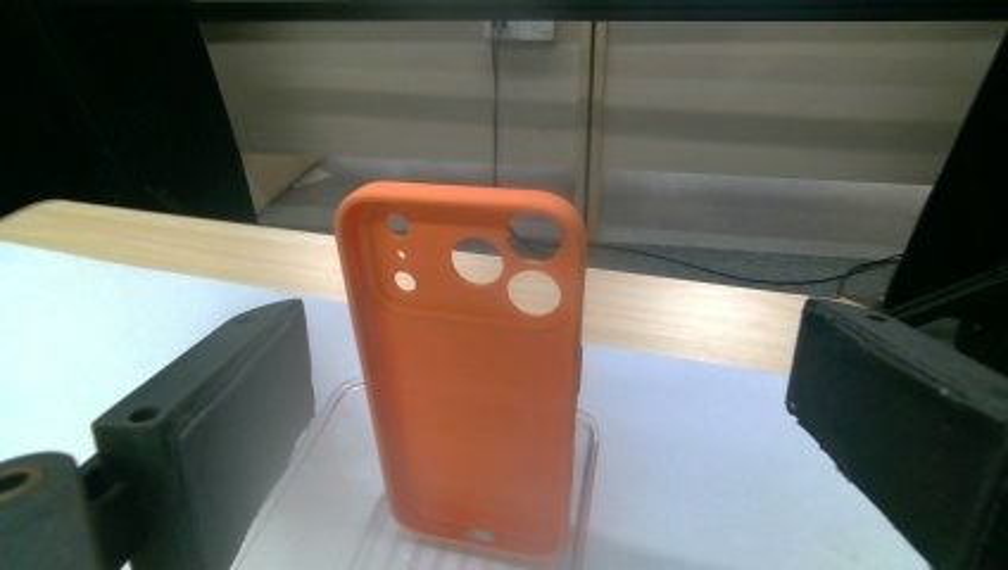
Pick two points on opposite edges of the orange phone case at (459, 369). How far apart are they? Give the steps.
Real size: about 7.5 cm
Edges: (362, 365), (578, 375)
Size in pixels = sqrt((578 - 362)^2 + (375 - 365)^2) = 216 px
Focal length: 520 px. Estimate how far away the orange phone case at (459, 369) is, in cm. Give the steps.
Depth = focal length * real size / size in pixels = 520 * 7.5 / 216 = 18.1 cm
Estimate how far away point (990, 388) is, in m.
0.063
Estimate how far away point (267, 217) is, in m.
1.906
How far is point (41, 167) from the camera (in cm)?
119.1
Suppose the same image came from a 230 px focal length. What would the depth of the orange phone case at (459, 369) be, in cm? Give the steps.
Depth = focal length * real size / size in pixels = 230 * 7.5 / 216 = 8.0 cm
